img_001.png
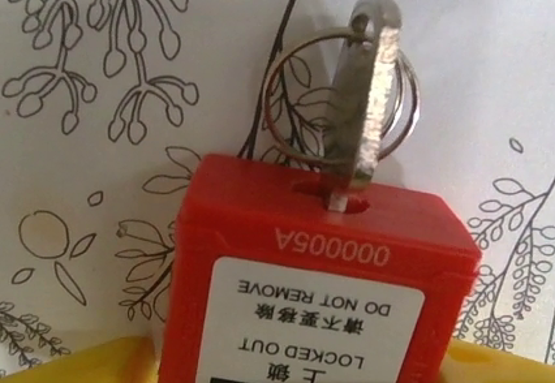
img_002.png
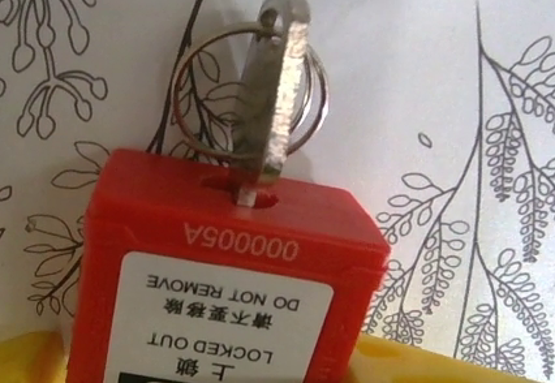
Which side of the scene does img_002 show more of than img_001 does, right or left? Right
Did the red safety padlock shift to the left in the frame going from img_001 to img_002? Yes
